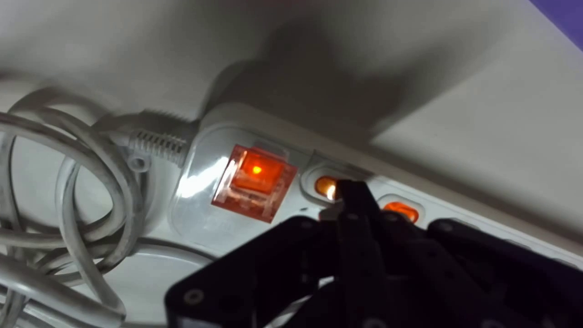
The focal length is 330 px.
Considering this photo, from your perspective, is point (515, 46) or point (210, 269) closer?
point (210, 269)

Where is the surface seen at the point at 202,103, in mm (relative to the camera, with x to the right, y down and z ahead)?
(-51, -34, 186)

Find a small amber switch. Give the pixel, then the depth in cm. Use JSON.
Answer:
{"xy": [324, 185], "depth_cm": 17.1}

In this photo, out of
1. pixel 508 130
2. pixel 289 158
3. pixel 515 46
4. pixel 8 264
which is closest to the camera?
pixel 8 264

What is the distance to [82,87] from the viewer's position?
6.93 inches

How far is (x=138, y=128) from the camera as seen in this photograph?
0.186 m

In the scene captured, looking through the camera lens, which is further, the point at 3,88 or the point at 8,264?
the point at 3,88

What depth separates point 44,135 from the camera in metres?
0.163

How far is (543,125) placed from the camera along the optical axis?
21.3 centimetres

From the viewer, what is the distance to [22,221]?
0.659 feet

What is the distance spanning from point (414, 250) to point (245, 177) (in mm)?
90

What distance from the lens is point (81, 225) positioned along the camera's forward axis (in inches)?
8.11

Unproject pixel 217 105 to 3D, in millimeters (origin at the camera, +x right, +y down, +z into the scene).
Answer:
(-42, -33, 185)

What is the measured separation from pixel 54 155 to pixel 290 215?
5.36 inches

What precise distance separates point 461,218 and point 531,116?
0.082 meters

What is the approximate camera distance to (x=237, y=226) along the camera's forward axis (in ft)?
0.586

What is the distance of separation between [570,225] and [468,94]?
143mm

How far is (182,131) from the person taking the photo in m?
0.192

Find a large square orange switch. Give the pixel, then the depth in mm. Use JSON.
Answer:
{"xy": [258, 175], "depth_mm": 164}
